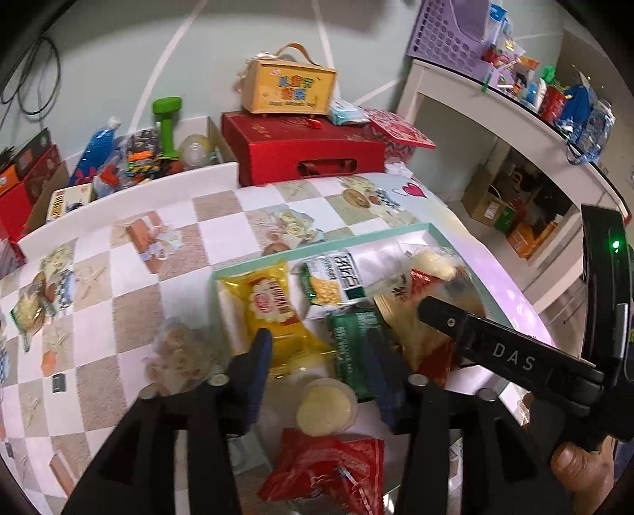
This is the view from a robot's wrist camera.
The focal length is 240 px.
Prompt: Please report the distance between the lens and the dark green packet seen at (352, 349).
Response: Maybe 0.181 meters.

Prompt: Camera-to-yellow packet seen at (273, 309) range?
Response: I'd say 0.174 meters.

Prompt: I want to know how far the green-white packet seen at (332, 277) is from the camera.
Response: Roughly 0.228 meters from the viewpoint.

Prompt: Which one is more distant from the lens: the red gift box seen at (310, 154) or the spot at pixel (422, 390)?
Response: The red gift box seen at (310, 154), I'd say.

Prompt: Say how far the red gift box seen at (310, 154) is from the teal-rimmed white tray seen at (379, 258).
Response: roughly 0.266 meters

